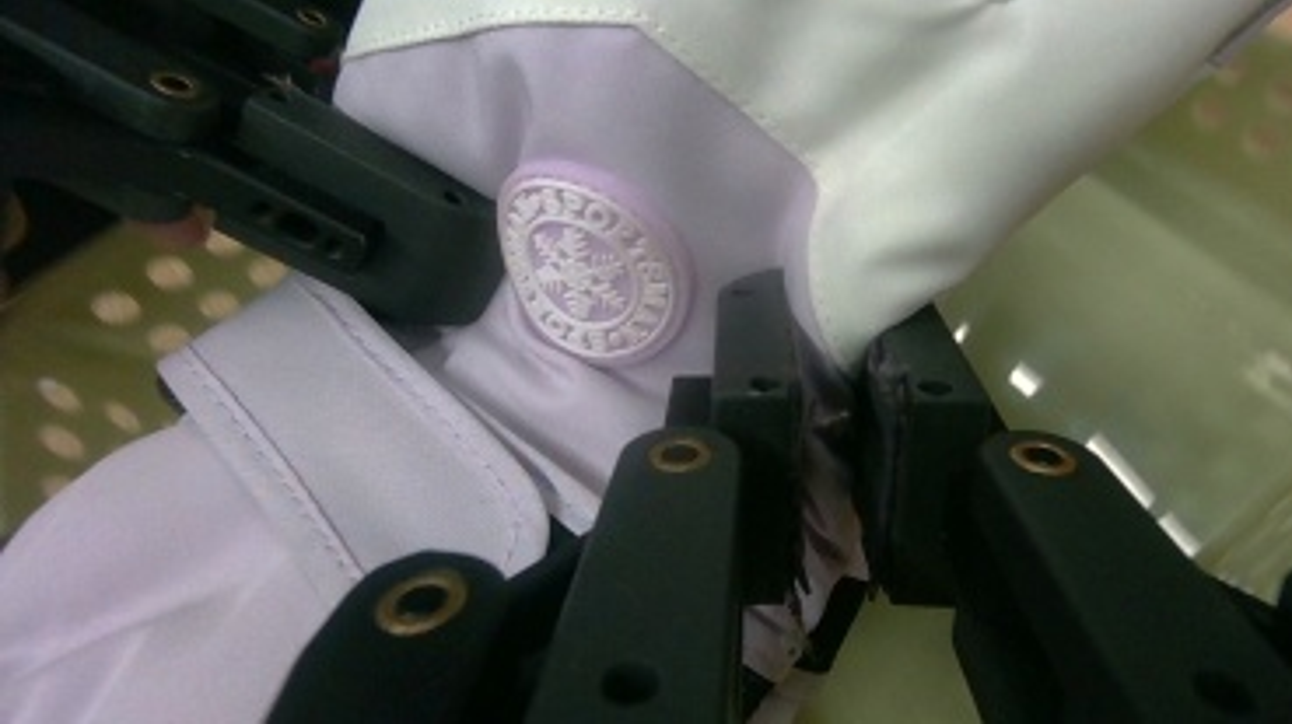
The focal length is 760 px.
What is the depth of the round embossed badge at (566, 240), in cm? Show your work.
Real size ≈ 2.9 cm
Endpoints: (507, 181), (668, 342)
Size in pixels = √((668 − 507)² + (342 − 181)²) = 228 px
Depth = focal length × real size ÷ size in pixels = 760 × 2.9 ÷ 228 = 9.7 cm
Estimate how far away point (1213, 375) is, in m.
0.183
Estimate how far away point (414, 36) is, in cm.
9.7
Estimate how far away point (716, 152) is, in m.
0.091
